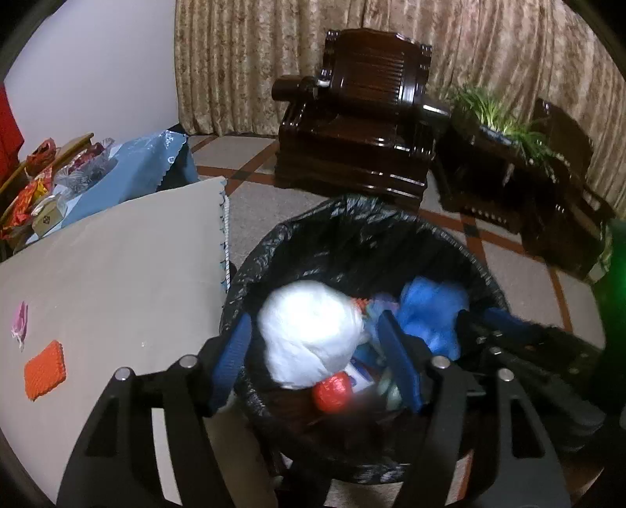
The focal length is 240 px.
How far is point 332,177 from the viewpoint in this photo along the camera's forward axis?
1.170m

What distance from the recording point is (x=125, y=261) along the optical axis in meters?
0.297

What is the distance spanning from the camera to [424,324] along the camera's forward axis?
21.7 cm

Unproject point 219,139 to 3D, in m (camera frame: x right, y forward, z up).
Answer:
(-0.884, 1.928, 1.093)

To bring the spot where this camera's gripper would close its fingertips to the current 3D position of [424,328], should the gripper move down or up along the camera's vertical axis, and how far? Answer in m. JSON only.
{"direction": "down", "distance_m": 0.036}

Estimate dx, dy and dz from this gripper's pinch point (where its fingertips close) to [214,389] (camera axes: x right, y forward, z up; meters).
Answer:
(-0.034, -0.062, -0.011)

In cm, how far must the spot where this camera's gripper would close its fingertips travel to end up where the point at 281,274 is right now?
17.5

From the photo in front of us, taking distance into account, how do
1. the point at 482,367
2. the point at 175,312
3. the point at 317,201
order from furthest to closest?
the point at 317,201
the point at 175,312
the point at 482,367

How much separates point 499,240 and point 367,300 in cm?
129.7

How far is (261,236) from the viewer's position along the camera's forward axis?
106.2 cm

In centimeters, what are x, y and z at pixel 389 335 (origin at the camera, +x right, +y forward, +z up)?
(3.4, 10.2, -3.5)

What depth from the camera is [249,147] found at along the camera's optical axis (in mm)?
1761

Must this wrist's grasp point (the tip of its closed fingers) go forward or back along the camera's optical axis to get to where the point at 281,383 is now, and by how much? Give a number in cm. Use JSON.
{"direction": "forward", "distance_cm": 8.3}

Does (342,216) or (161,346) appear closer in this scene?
(161,346)

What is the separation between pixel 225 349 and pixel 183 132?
2.749 meters

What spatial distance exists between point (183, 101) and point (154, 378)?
2.711 metres

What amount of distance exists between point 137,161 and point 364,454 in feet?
2.840

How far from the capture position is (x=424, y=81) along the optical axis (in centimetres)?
109.6

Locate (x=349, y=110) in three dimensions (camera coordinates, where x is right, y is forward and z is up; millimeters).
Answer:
(233, 1369, 970)

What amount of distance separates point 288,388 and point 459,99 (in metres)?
1.712

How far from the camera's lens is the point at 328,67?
123.1 cm

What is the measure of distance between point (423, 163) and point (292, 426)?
1.130 meters

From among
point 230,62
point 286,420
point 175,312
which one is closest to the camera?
point 286,420

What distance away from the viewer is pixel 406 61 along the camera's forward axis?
3.555ft

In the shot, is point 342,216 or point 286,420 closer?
point 286,420

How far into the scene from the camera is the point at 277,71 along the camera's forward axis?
152.7 centimetres

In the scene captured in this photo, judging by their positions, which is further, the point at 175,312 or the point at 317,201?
the point at 317,201
